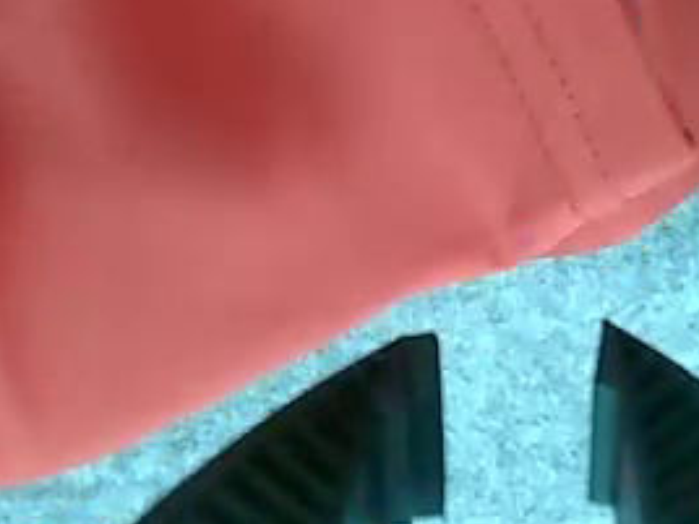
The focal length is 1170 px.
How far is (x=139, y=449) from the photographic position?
0.194 m

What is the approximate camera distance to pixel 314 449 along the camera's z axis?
116 millimetres

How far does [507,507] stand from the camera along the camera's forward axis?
20.4cm

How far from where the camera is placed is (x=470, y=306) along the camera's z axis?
18.6 cm

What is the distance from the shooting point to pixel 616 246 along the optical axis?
182 mm
